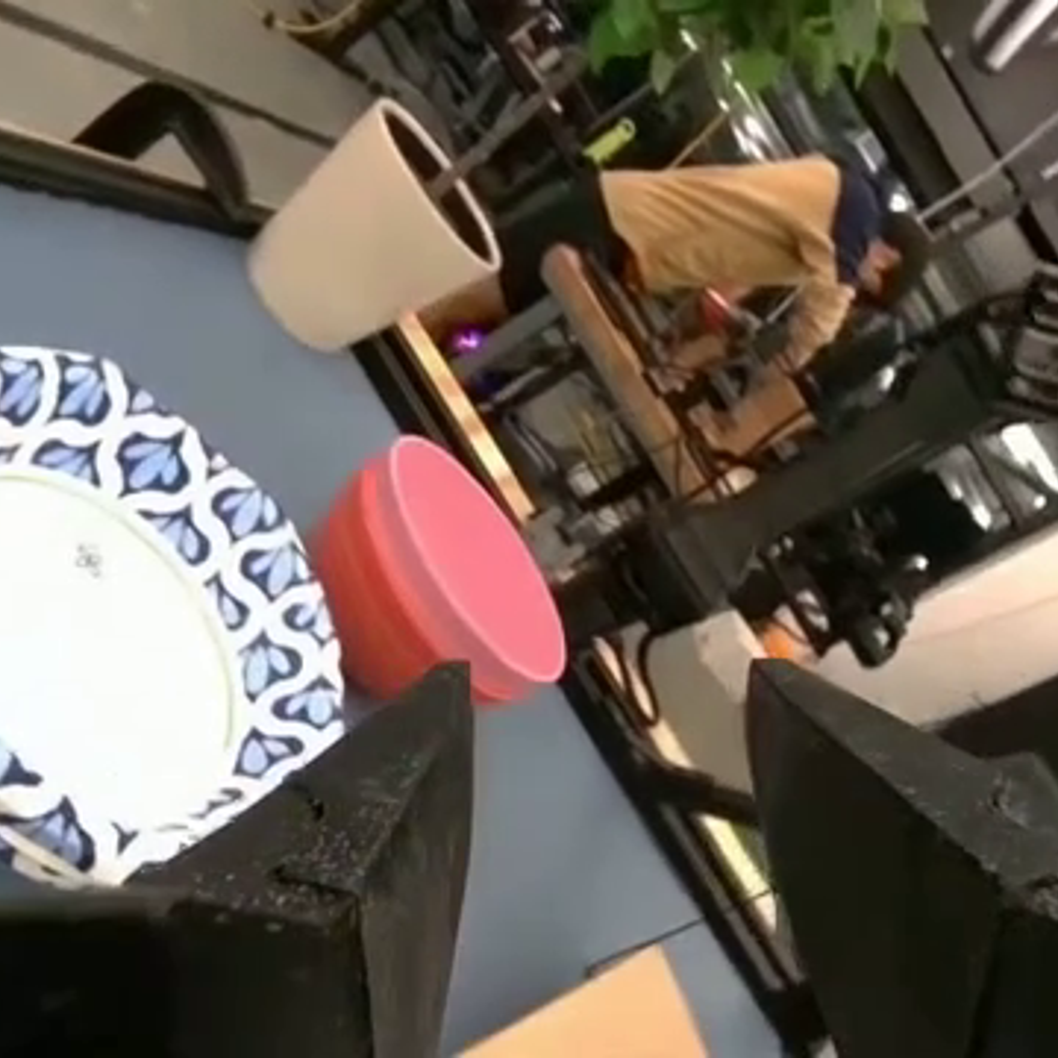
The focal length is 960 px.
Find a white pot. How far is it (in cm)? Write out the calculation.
Location: (362, 251)
Edges: (306, 180), (431, 305)
Apparent span = √((431 - 306)² + (305 - 180)²) = 177 px
True span ≈ 11.4 cm
Distance from the camera = focal length · true span / apparent span = 960 · 11.4 / 177 = 61.8 cm
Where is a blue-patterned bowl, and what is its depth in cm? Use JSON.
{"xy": [83, 606], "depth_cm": 33.4}
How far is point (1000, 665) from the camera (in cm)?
370.0
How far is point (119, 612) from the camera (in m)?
0.35
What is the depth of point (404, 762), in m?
0.08
